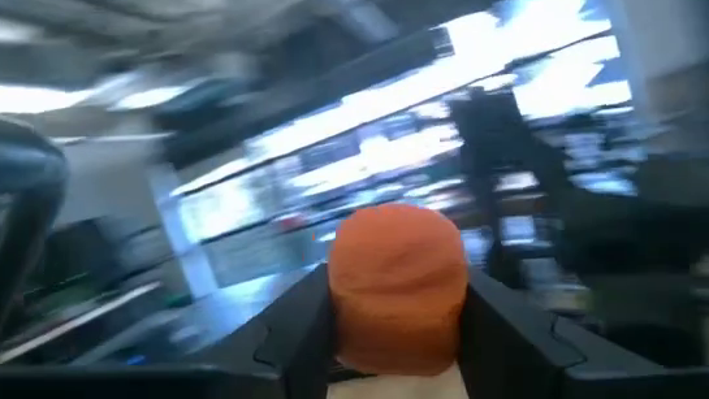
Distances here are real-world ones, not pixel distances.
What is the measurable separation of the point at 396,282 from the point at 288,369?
0.037 meters

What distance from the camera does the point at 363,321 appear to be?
0.289 ft

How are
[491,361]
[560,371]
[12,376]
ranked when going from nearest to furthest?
[12,376], [560,371], [491,361]

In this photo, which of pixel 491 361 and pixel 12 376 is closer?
pixel 12 376

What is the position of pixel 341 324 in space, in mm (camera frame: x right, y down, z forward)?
(-3, 27, 90)

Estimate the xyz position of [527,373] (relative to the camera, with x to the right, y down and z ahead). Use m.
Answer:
(0.027, 0.027, 0.064)

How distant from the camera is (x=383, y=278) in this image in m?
0.090

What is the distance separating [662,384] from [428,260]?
53 mm

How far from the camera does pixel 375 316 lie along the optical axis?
87 millimetres

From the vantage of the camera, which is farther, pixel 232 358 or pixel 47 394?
pixel 232 358

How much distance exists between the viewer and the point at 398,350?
90 mm

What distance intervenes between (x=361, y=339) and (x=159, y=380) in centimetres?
6.1

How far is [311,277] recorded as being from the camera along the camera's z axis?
0.307ft

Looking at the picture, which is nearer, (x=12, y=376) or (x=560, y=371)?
(x=12, y=376)

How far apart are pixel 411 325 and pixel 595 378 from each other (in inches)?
1.61

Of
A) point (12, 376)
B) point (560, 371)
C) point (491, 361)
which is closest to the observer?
point (12, 376)

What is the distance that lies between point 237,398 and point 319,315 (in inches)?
1.48

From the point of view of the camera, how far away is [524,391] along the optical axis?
6.5 cm

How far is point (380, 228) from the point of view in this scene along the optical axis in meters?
0.095

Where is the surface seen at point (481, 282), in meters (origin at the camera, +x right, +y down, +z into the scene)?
(0.028, 0.018, 0.090)

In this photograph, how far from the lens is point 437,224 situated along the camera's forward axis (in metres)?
0.097

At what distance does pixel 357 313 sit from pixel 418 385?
0.670 metres

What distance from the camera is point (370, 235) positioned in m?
0.094
